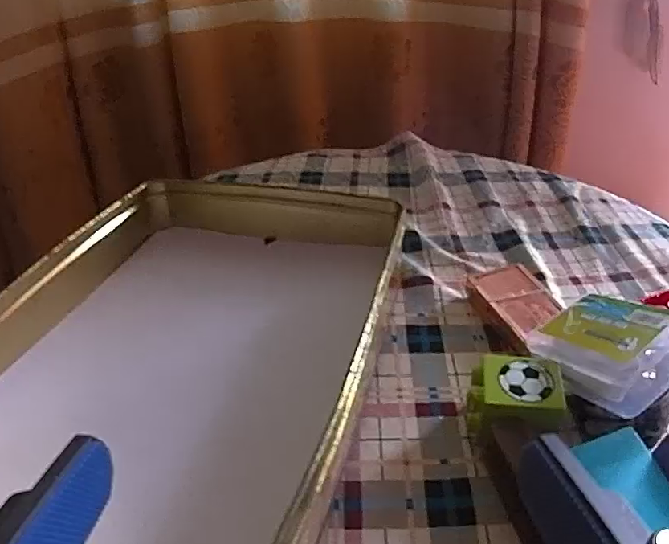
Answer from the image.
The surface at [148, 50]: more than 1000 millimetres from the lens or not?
No
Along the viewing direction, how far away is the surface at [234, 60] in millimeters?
Around 673 millimetres
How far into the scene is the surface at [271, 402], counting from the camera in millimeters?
Around 228 millimetres
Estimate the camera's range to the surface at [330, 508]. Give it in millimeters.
Around 187 millimetres
